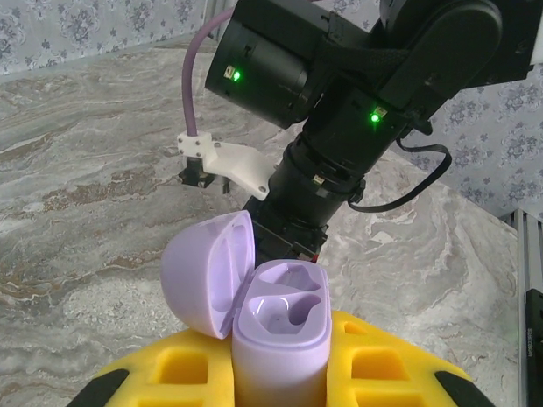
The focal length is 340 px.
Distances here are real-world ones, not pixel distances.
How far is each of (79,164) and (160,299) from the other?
188mm

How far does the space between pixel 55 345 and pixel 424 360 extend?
287 millimetres

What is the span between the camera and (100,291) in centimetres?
29.8

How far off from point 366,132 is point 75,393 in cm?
27.0

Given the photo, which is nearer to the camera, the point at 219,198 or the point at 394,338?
the point at 394,338

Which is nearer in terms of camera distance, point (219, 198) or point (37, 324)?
point (37, 324)

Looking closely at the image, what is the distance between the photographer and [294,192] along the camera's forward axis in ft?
0.801

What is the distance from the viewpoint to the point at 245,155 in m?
0.271

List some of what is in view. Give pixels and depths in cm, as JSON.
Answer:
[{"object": "charging case", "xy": [284, 337], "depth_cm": 6.4}]

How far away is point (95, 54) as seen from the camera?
1.855 ft

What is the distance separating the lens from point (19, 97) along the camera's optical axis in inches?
16.72

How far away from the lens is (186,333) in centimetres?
7.5

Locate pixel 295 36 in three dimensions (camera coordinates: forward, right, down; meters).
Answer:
(0.188, 0.013, -0.092)

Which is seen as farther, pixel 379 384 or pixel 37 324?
pixel 37 324

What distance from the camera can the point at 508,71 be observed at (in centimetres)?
17.2

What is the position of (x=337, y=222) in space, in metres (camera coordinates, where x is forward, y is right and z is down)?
(0.454, 0.087, 0.025)

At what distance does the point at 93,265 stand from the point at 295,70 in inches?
9.78

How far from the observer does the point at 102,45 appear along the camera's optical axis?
56.8 centimetres
